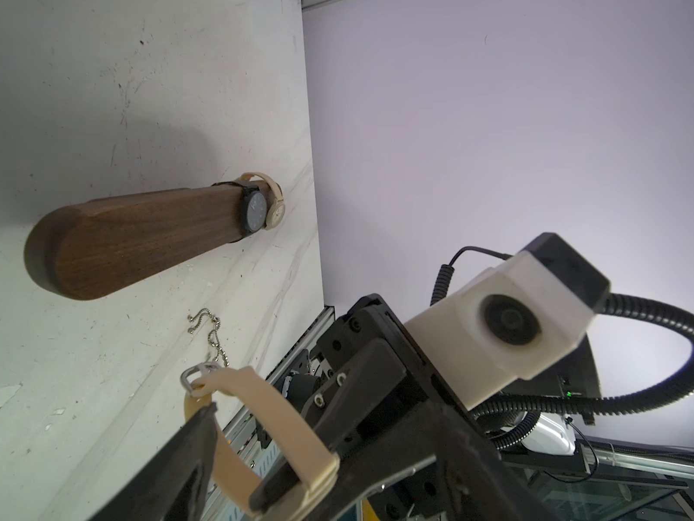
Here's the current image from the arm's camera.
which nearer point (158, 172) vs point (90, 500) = point (90, 500)
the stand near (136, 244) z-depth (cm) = 17.6
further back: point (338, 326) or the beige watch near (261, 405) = point (338, 326)
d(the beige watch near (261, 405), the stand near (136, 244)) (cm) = 13.8
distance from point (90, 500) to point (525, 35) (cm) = 91.7
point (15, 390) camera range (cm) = 17.9
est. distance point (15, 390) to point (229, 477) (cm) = 18.1
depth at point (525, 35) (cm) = 61.0
